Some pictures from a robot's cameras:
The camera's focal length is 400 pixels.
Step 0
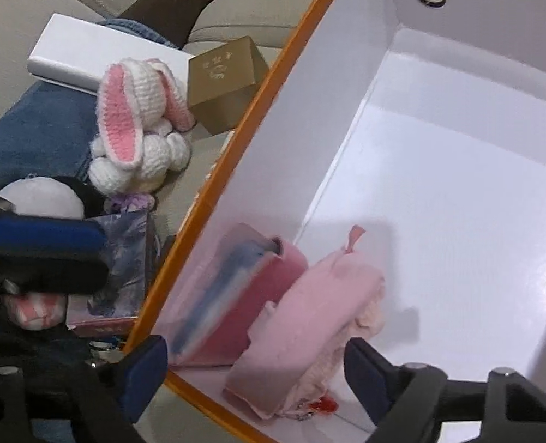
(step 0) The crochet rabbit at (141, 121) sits 11.4 in from the camera.
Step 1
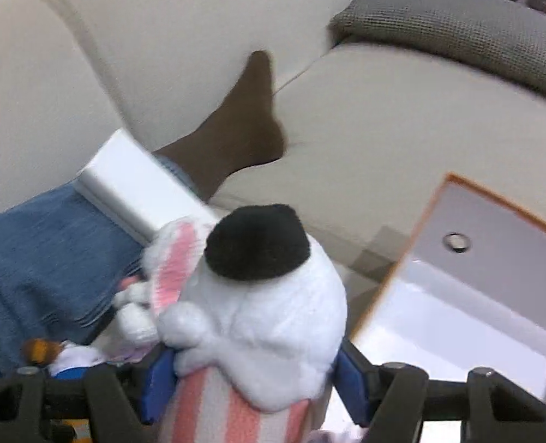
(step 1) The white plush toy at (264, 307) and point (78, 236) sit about 10.1 in from each other.
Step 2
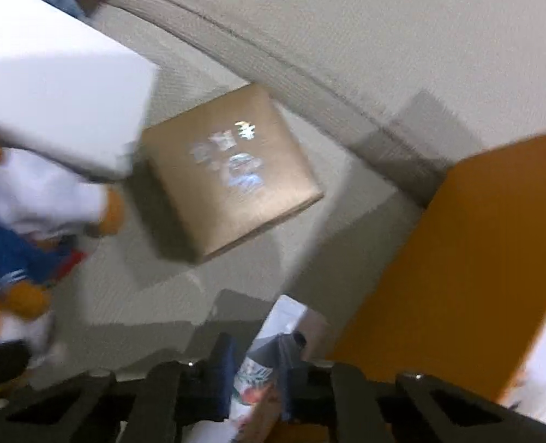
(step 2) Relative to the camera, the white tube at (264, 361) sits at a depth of 7.8 in.
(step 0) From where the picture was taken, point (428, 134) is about 10.3 in away.
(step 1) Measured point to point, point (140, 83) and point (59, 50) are 4.3 in apart.
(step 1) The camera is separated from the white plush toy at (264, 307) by 4.4 in.
